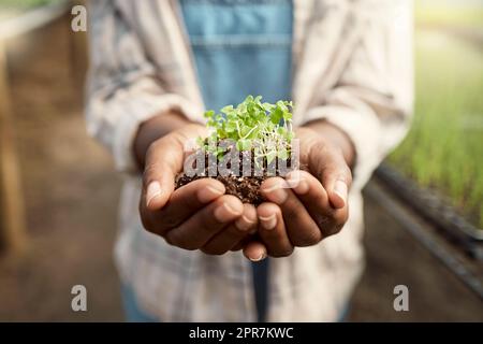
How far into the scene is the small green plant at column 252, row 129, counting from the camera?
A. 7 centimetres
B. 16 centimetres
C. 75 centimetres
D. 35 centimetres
C
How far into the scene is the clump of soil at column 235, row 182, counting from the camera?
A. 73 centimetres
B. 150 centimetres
A
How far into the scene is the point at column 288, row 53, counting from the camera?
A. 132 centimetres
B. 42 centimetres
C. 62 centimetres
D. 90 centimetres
D
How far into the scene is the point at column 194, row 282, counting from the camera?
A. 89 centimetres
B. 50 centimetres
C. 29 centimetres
A
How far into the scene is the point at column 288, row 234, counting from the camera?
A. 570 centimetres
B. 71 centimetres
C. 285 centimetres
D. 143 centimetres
B
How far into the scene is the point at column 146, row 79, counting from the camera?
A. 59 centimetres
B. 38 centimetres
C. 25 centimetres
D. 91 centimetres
D
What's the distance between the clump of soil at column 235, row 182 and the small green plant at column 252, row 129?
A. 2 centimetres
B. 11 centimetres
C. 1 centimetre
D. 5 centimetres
D
